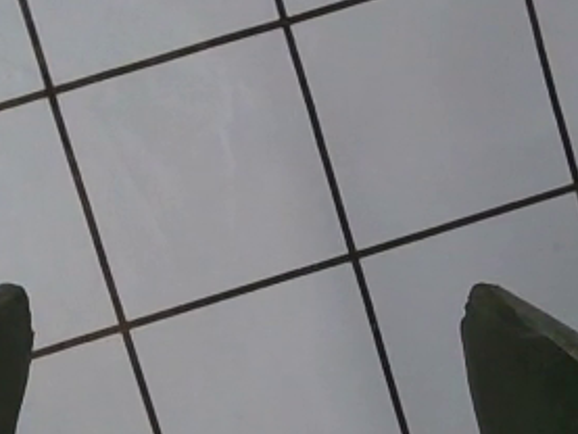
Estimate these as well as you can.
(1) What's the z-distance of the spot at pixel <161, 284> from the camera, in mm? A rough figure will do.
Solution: 277 millimeters
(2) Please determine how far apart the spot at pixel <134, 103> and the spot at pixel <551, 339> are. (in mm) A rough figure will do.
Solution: 190 millimeters
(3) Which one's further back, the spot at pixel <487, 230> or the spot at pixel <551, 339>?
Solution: the spot at pixel <487, 230>
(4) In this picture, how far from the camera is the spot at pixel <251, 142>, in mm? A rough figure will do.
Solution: 278 millimeters
